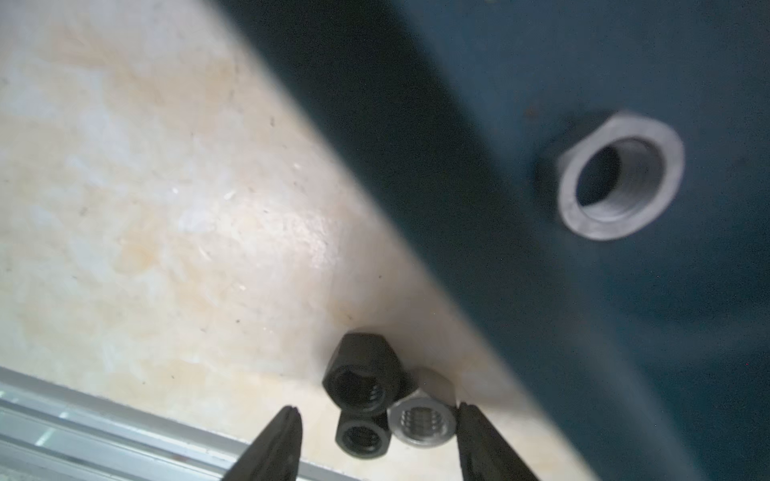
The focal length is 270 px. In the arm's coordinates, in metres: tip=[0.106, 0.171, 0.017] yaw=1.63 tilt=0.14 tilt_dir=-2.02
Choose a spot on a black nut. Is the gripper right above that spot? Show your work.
Black nut: at (362, 378)
Spot straight below the gripper: (381, 408)
Error right in the picture ≈ -0.008 m
Error up in the picture ≈ 0.007 m
Picture right, in the arm's axes = (cos(yaw), sin(yaw)) = (cos(1.63), sin(1.63)) = (-0.059, 0.998)
Picture up, in the arm's axes = (-sin(yaw), cos(yaw)) = (-0.998, -0.059)
Move = error right × picture right + error up × picture up = -0.008 × (-0.059, 0.998) + 0.007 × (-0.998, -0.059) = (-0.007, -0.008) m
New position = tip + move = (0.106, 0.171) + (-0.007, -0.008) = (0.099, 0.163) m
Distance to move = √((-0.007)² + (-0.008)²) = 0.011 m
Lined up (within 0.02 m)? 0.011 < 0.02, so yes
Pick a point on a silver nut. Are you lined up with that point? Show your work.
Silver nut: at (421, 416)
Spot straight below the gripper: (381, 408)
Error right in the picture ≈ 0.015 m
Error up in the picture ≈ -0.007 m
Picture right, in the arm's axes = (cos(yaw), sin(yaw)) = (cos(1.63), sin(1.63)) = (-0.059, 0.998)
Picture up, in the arm's axes = (-sin(yaw), cos(yaw)) = (-0.998, -0.059)
Move = error right × picture right + error up × picture up = 0.015 × (-0.059, 0.998) + (-0.007) × (-0.998, -0.059) = (0.006, 0.015) m
New position = tip + move = (0.106, 0.171) + (0.006, 0.015) = (0.112, 0.186) m
Distance to move = √(0.006² + 0.015²) = 0.016 m
Lined up (within 0.02 m)? 0.016 < 0.02, so yes
